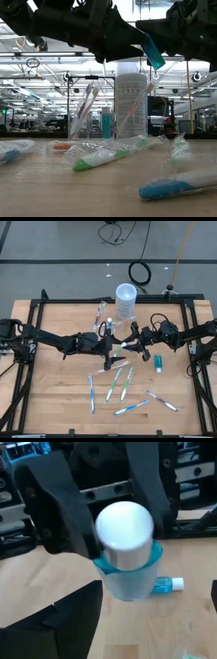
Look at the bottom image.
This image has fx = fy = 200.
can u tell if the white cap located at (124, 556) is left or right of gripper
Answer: left
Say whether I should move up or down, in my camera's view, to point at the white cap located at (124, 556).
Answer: up
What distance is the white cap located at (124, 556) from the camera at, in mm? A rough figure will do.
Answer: about 75 millimetres
